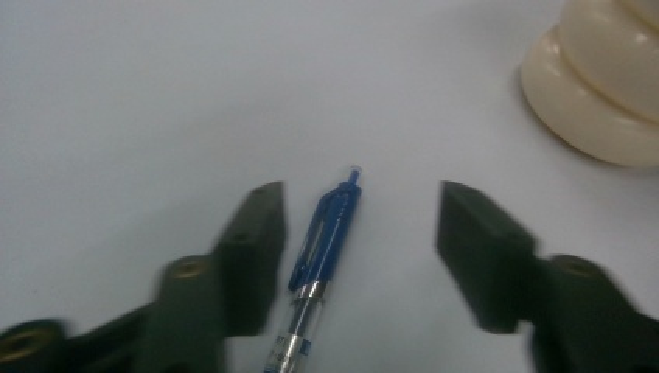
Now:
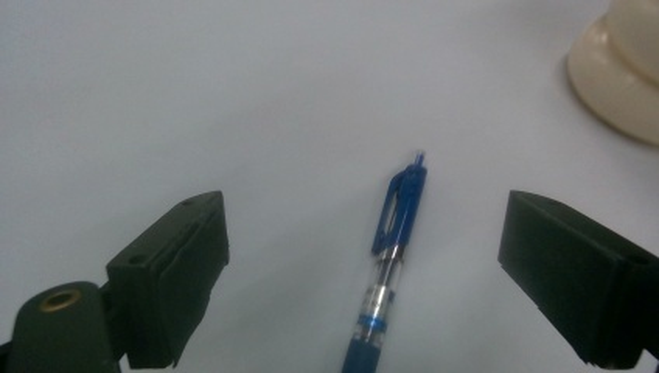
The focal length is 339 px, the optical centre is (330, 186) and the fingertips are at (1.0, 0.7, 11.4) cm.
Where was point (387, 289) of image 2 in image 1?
[300, 339]
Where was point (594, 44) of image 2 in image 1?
[546, 55]
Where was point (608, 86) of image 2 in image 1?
[560, 100]
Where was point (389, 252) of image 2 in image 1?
[307, 290]
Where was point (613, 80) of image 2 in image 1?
[565, 93]
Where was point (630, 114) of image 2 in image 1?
[582, 130]
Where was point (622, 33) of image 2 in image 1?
[572, 45]
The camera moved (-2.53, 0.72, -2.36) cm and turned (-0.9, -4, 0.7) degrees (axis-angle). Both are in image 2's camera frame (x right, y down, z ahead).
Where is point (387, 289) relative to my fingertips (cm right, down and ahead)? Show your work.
Same point in image 1: (300, 339)
Lens distortion: small
With the camera's turn undone = (300, 339) rotated by (0.9, 4, -0.7) degrees = (326, 332)
Shift in x = 326 - 387 = -61 px
Pixels from centre = 326 - 330 = -4 px
Depth = (focal length * move right - pixels from centre * move ahead) / shift = (339 * (-2.53) - (-4) * (-2.36)) / (-61) = (-857.67 - 9.44) / (-61) = -867.11 / (-61) = 14.2 cm
Right of the camera = (x - centre x) * depth / focal length = (387 - 330) * 14.2 / 339 = 2.4 cm
Down from the camera = (y - centre y) * depth / focal length = (289 - 186) * 14.2 / 339 = 4.3 cm
From the fingertips = (right, down, depth) - fingertips = (2.4, 4.3, 14.2) - (1.0, 0.7, 11.4) = (1.4, 3.6, 2.8) cm
Between the fingers? no
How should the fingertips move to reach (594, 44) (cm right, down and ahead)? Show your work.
Same point in image 1: (546, 55)
Lens distortion: small
With the camera's turn undone = (546, 55) rotated by (0.9, 4, -0.7) degrees = (581, 39)
Shift in x = 581 - 594 = -13 px
Pixels from centre = 581 - 330 = 251 px
Depth = (focal length * move right - pixels from centre * move ahead) / shift = (339 * (-2.53) - 251 * (-2.36)) / (-13) = (-857.67 - (-592.36)) / (-13) = -265.31 / (-13) = 20.4 cm
Right of the camera ≈ 16.1 cm
Down from the camera ≈ -8.7 cm
From the fingertips = (right, down, depth) - fingertips = (16.1, -8.7, 20.4) - (1.0, 0.7, 11.4) = (15.1, -9.4, 9.0) cm
Between the fingers? no
